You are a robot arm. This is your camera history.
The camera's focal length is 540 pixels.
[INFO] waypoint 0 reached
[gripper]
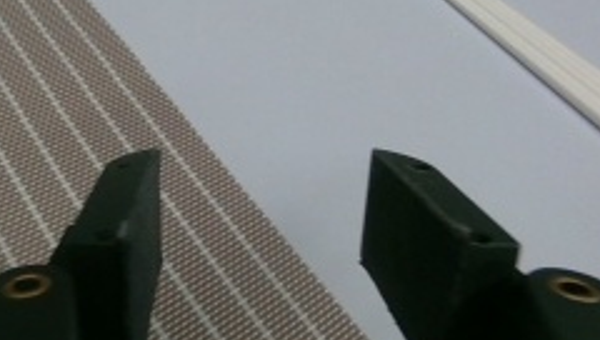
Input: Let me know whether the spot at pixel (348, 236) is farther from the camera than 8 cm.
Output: Yes.
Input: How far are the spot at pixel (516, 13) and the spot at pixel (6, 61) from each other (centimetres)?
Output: 24.4 cm.
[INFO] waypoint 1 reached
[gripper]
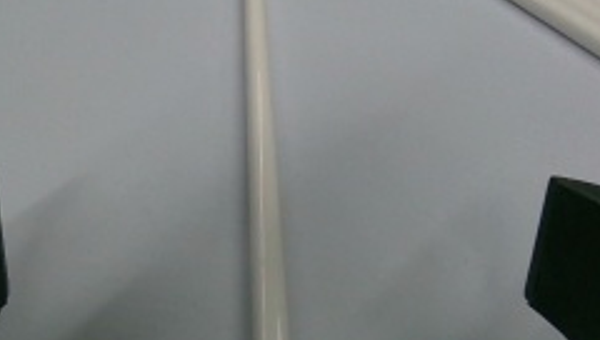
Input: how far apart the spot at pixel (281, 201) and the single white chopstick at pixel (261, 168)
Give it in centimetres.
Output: 1.0 cm.
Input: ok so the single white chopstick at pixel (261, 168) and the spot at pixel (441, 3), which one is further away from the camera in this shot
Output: The spot at pixel (441, 3).
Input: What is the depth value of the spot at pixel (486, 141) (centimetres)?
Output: 14.2 cm.
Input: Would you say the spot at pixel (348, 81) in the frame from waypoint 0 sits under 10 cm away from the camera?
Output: No.
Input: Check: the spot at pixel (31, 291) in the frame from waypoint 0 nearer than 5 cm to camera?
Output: No.
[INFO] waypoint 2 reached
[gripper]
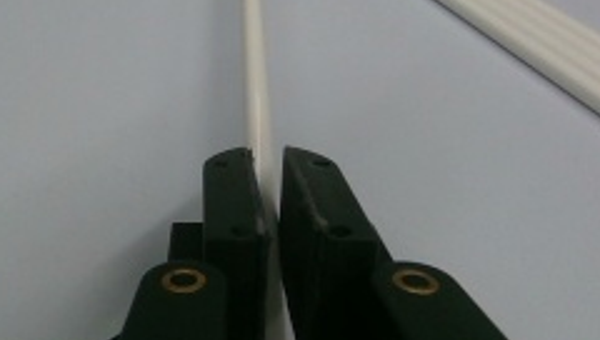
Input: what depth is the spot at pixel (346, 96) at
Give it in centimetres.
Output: 15.8 cm.
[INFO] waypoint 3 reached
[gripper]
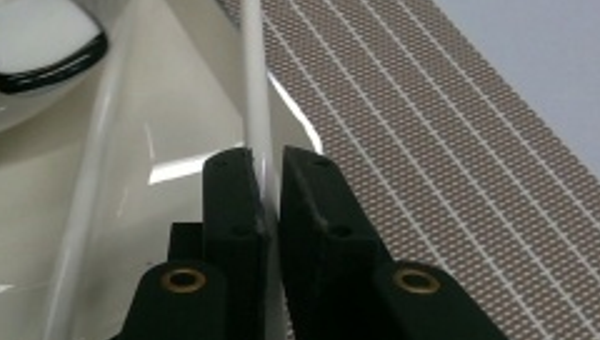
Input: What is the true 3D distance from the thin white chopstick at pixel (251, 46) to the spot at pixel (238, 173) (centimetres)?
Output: 5.0 cm.
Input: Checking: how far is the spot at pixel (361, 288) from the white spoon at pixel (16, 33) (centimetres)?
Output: 6.0 cm.
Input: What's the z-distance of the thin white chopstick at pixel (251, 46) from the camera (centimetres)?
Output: 13.3 cm.
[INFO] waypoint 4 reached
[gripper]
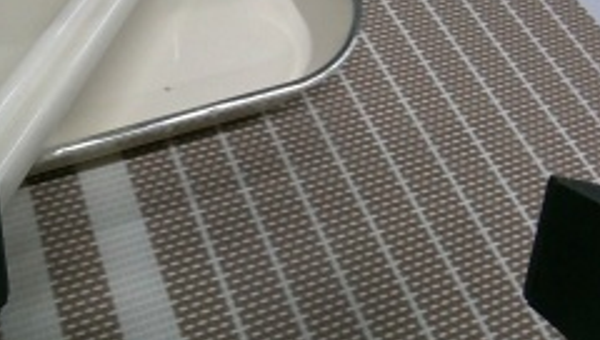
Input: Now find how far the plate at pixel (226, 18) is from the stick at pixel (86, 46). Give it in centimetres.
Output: 4.0 cm.
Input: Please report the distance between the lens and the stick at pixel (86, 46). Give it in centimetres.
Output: 13.1 cm.
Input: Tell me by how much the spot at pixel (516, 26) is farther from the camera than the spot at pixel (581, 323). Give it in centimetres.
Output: 8.8 cm.
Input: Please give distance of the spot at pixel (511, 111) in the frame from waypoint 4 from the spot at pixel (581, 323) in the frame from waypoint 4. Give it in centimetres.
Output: 8.3 cm.
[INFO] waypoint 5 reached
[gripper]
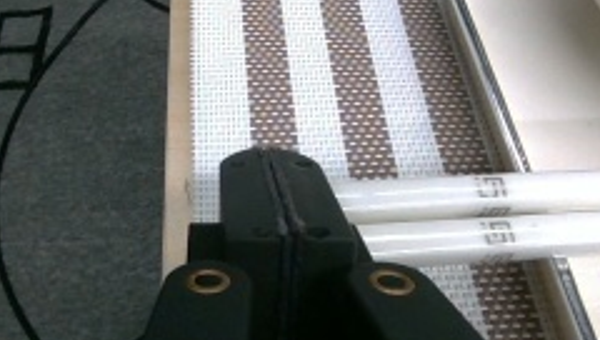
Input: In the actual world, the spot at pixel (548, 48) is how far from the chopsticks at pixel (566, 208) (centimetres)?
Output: 6.3 cm.
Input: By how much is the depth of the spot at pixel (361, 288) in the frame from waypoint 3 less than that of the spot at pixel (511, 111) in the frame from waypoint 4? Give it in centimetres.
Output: 8.1 cm.
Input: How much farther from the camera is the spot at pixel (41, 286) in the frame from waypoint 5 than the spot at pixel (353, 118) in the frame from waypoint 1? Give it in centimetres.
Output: 63.3 cm.
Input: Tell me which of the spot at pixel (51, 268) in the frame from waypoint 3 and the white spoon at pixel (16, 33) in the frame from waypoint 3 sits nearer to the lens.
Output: The white spoon at pixel (16, 33) in the frame from waypoint 3.
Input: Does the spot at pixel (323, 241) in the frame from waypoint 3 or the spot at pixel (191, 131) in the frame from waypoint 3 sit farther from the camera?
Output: The spot at pixel (191, 131) in the frame from waypoint 3.
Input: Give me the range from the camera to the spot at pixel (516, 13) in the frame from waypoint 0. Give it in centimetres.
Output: 29.1 cm.
